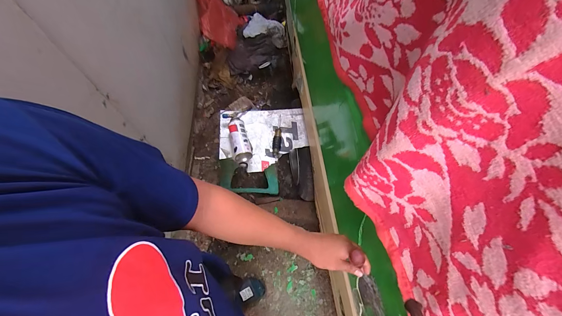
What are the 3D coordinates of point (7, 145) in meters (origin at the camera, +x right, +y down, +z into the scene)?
(-0.190, -0.009, 0.176)

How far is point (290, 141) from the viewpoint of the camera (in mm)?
1041

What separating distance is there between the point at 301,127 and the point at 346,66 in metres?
0.550

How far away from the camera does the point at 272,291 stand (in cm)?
123.4

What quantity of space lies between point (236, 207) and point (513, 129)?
365mm

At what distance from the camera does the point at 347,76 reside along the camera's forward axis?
0.517 m

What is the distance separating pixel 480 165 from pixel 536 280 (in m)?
0.112

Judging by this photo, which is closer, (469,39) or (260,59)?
(469,39)

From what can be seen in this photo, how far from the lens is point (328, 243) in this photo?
0.481 metres

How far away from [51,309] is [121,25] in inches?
39.10

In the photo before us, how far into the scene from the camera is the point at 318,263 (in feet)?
1.582

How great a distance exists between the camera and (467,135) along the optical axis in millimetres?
263

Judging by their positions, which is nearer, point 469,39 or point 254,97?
point 469,39

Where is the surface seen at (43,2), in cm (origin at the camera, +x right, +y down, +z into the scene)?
(-71.6, -47.0, 76.0)

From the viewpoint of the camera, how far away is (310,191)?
113.6 cm

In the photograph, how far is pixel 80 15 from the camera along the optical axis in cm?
82.3

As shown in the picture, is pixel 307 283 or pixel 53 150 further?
pixel 307 283

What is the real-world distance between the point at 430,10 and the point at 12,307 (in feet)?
1.478

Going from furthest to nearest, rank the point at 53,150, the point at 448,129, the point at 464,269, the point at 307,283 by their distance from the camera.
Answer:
the point at 307,283 → the point at 464,269 → the point at 448,129 → the point at 53,150

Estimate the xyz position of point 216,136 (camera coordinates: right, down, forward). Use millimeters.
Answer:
(-390, -129, 1535)

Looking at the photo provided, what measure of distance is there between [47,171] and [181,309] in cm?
18.9

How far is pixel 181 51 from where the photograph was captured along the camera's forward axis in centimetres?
138.4

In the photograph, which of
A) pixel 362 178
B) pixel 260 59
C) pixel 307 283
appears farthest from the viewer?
pixel 260 59
